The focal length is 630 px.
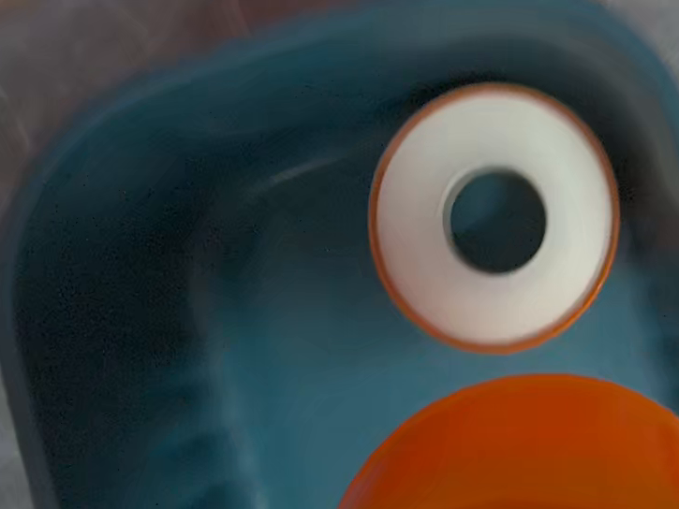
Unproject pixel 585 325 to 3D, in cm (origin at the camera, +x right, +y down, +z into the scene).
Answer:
(7.8, 2.1, 19.0)

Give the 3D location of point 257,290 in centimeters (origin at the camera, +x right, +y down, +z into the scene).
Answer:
(-2.3, 1.0, 21.9)

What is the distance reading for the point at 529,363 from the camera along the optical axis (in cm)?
19.5

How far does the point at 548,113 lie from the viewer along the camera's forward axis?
0.555 ft

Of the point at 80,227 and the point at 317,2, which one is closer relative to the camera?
the point at 80,227

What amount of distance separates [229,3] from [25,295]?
10.7 cm

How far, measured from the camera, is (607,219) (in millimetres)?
166

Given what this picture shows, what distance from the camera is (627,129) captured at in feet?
0.499

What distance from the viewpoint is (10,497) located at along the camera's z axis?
0.247 m

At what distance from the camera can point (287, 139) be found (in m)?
0.199

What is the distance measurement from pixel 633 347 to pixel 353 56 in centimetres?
11.8

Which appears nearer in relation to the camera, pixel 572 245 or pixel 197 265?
pixel 572 245

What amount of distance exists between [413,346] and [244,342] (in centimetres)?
5.4

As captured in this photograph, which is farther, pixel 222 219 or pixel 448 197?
pixel 222 219

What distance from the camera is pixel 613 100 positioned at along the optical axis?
0.150m

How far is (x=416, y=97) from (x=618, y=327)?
93 mm

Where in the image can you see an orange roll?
[544,457]

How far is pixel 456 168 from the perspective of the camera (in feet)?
0.583
